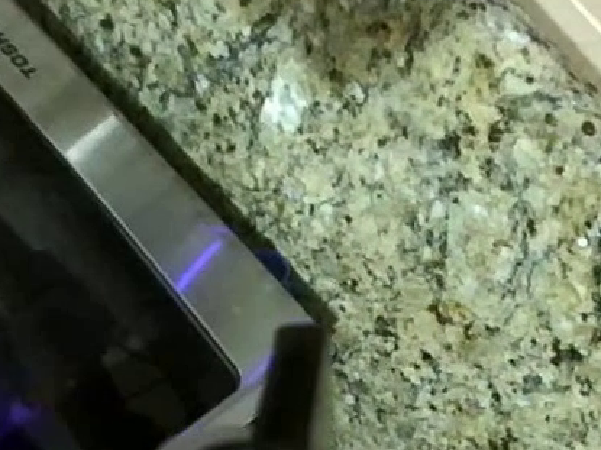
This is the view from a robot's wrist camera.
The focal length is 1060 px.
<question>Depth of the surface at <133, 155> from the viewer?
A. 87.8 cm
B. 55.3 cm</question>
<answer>B</answer>
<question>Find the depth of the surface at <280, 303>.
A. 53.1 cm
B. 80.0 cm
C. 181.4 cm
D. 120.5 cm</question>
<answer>A</answer>
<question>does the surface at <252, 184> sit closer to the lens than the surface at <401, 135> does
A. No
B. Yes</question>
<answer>A</answer>
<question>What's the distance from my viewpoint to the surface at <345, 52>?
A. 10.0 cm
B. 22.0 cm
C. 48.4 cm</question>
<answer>C</answer>
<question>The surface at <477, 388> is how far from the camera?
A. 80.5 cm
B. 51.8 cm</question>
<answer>B</answer>
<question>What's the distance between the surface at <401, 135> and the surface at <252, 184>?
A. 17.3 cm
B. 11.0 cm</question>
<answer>B</answer>
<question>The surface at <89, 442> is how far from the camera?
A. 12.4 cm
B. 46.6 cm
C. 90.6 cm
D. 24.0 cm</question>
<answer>B</answer>
